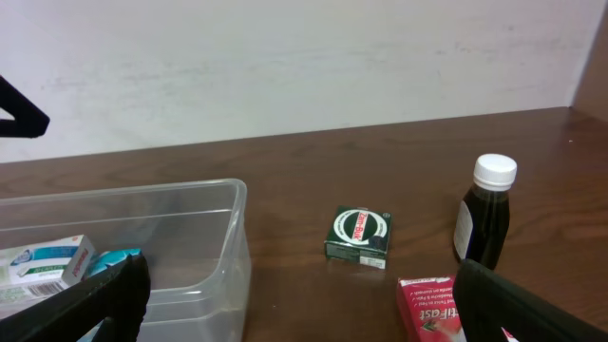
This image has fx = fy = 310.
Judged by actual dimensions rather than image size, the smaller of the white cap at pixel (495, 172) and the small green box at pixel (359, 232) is the white cap.
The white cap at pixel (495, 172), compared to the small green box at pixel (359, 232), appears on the right side in the image.
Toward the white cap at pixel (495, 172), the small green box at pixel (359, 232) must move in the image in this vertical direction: up.
